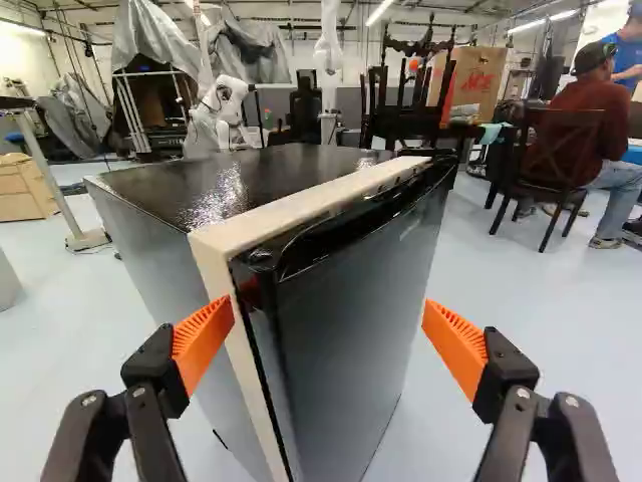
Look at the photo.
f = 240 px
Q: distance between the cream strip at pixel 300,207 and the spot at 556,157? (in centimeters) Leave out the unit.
216.3

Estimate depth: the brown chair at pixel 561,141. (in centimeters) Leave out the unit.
151.5

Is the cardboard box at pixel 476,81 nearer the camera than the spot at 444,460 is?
no

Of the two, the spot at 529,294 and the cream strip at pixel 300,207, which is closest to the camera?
cream strip at pixel 300,207

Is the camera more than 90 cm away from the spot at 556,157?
yes

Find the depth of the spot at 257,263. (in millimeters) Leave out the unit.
150

